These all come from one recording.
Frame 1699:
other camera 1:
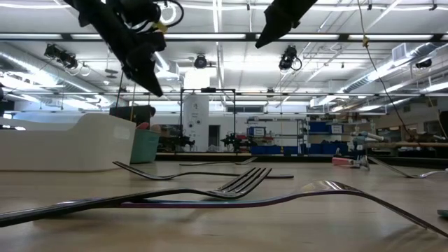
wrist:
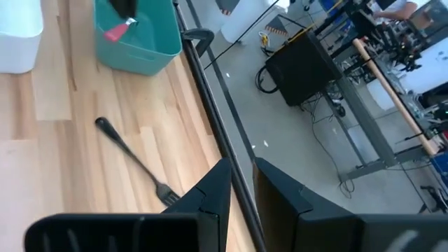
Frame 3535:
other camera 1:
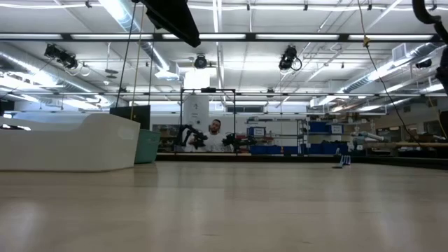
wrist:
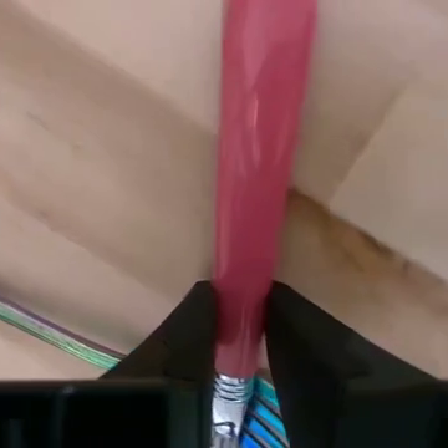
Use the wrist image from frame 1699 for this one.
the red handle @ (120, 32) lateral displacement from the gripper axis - 177 millimetres to the left.
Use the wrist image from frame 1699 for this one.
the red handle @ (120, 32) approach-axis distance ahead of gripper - 301 millimetres.
